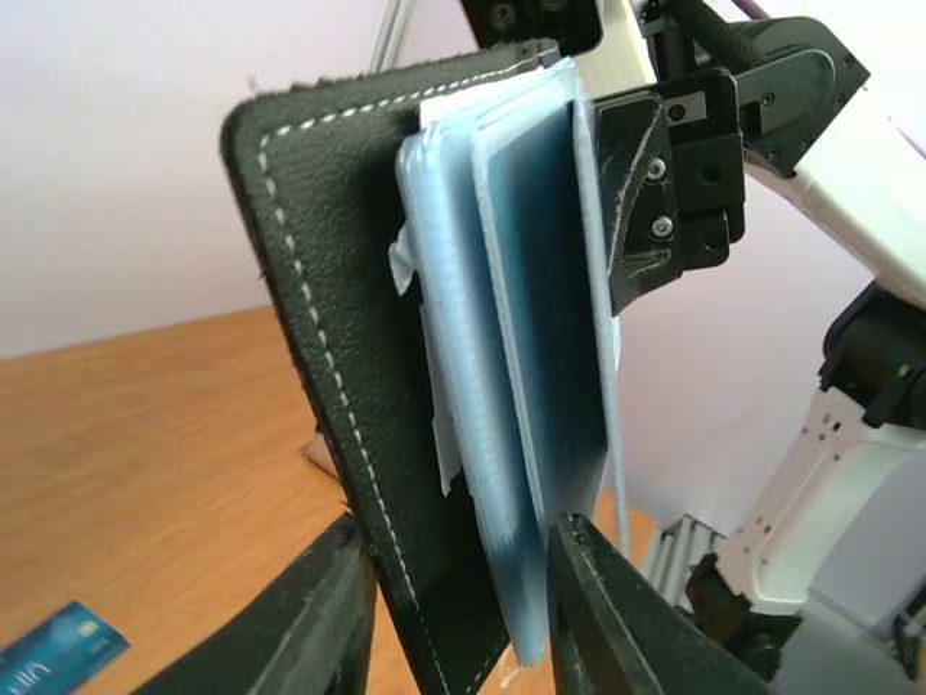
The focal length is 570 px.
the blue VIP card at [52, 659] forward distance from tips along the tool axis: 17.9 cm
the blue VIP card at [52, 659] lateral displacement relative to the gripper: 28.4 cm left
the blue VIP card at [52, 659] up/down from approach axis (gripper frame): 29.4 cm down
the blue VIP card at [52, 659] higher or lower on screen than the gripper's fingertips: lower
